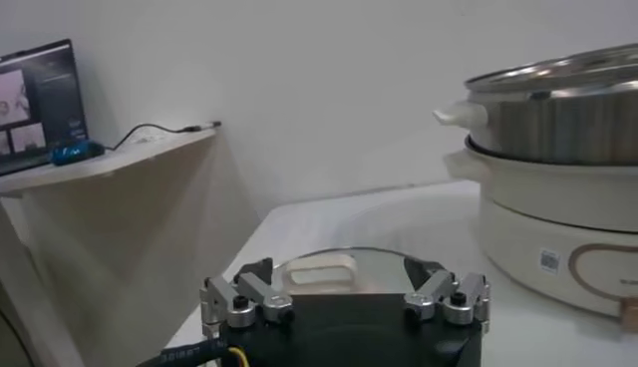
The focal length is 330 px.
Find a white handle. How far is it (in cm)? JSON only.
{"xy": [466, 114], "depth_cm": 33.9}
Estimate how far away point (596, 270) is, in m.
0.275
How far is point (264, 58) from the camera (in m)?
0.692
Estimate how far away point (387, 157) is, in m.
0.714
